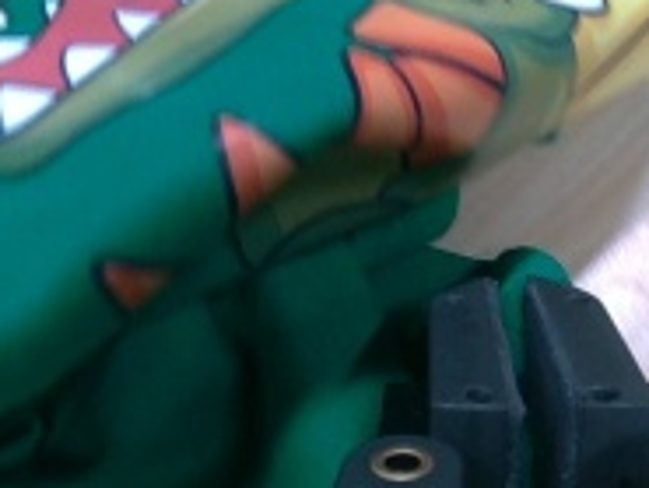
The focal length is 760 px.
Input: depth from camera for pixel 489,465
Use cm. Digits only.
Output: 7.3
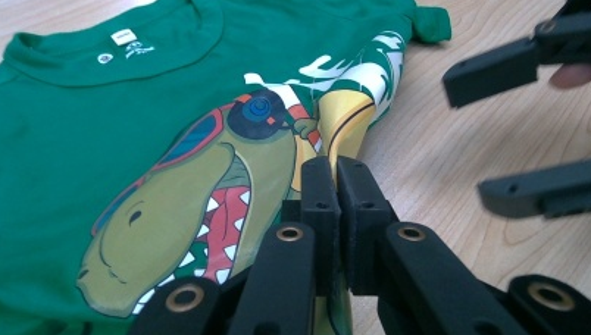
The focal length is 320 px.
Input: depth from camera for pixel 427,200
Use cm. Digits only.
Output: 17.7
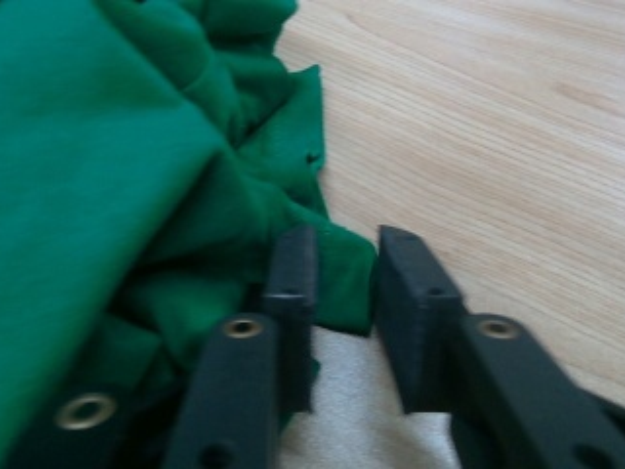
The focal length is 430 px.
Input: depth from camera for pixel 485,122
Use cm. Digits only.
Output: 14.9
